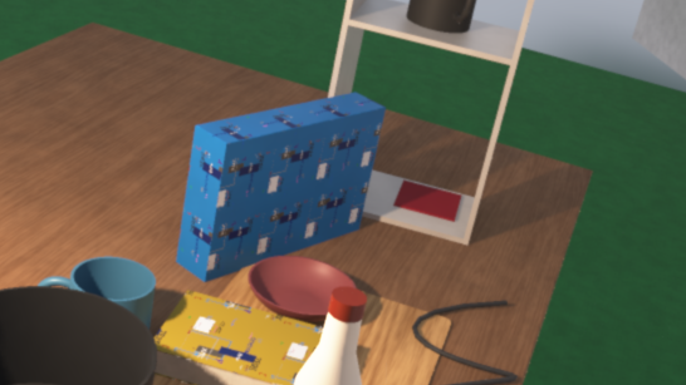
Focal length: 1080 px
distance from camera to the spot at pixel (196, 268) (feet): 4.4
distance from camera to the bowl at pixel (297, 286) (feet): 4.4
distance from camera to the spot at pixel (86, 282) (feet): 3.9
distance from camera to the tile at pixel (427, 201) (feet): 5.4
distance from camera to the spot at pixel (58, 187) (feet): 4.8
